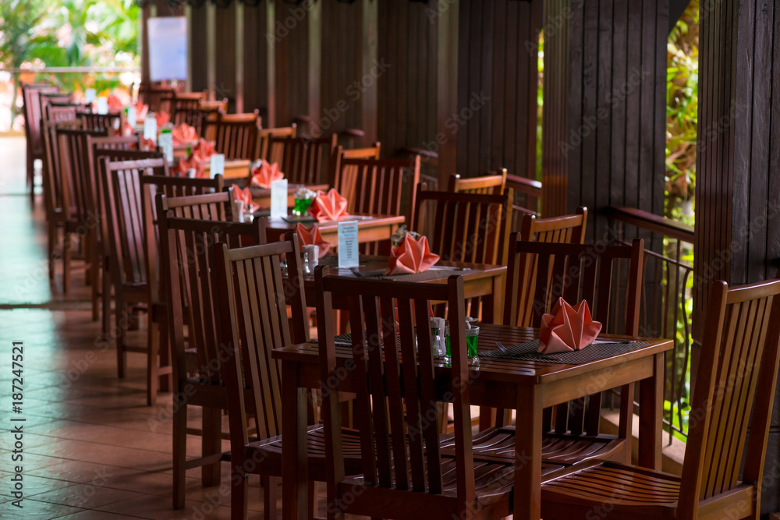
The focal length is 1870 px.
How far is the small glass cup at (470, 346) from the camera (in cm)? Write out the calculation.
Edges: (472, 326), (473, 365)
Physical span ~ 9.3 cm
Span in pixels = sqrt((473 - 472)**2 + (365 - 326)**2) = 39 px
Distance = focal length * physical span / span in pixels = 1870 * 9.3 / 39 = 445.9 cm
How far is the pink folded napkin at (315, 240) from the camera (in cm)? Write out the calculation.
Edges: (295, 229), (329, 247)
Physical span ~ 14.1 cm
Span in pixels = sqrt((329 - 295)**2 + (247 - 229)**2) = 38 px
Distance = focal length * physical span / span in pixels = 1870 * 14.1 / 38 = 693.9 cm
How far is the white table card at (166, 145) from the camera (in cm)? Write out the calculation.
Edges: (168, 130), (170, 164)
Physical span ~ 23.0 cm
Span in pixels = sqrt((170 - 168)**2 + (164 - 130)**2) = 34 px
Distance = focal length * physical span / span in pixels = 1870 * 23.0 / 34 = 1265.0 cm
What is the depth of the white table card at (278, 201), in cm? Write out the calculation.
Edges: (279, 179), (278, 218)
Physical span ~ 17.9 cm
Span in pixels = sqrt((279 - 278)**2 + (218 - 179)**2) = 39 px
Distance = focal length * physical span / span in pixels = 1870 * 17.9 / 39 = 858.3 cm
